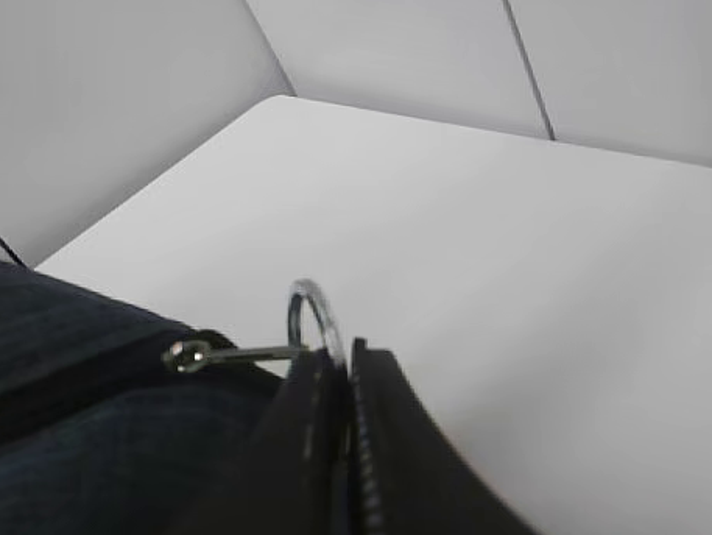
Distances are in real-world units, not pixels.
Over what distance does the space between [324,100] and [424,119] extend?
186mm

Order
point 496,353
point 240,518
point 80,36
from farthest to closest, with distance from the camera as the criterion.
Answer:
point 80,36 > point 496,353 > point 240,518

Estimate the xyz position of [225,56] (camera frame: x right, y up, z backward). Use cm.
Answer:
(-15.3, 24.6, -88.6)

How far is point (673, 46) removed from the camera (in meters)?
0.425

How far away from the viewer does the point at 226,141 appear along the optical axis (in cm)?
86.2

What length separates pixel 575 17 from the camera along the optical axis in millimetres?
467

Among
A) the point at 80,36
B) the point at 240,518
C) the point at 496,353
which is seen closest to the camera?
the point at 240,518

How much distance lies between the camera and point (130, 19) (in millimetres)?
813

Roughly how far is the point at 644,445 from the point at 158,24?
0.695 metres

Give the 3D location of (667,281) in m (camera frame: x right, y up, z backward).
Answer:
(0.158, -0.007, -0.391)

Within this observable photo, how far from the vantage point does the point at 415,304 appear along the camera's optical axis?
0.473 m

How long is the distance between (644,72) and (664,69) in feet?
0.049

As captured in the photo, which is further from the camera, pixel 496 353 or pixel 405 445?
pixel 496 353

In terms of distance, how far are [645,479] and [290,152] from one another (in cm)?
51.3

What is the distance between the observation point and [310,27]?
2.473 ft

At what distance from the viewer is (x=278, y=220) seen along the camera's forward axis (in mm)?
646

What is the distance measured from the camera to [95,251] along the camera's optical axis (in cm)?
77.8

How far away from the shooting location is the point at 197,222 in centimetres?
71.9

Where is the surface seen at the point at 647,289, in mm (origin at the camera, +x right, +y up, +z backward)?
(149, -11, -394)

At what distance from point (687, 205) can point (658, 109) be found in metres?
0.071

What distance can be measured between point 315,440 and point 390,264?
0.430 metres

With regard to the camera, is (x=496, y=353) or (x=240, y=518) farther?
(x=496, y=353)
